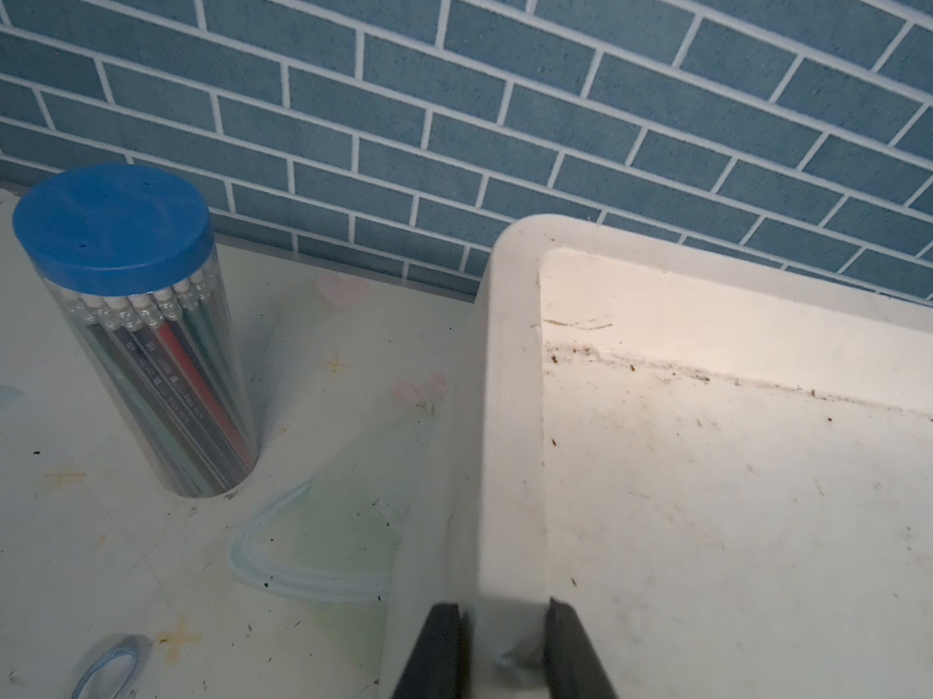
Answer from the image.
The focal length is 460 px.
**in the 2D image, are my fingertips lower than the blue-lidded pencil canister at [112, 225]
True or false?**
True

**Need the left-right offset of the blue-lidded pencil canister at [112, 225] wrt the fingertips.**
Left: 16.3 cm

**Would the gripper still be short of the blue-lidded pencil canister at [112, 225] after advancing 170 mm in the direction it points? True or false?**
False

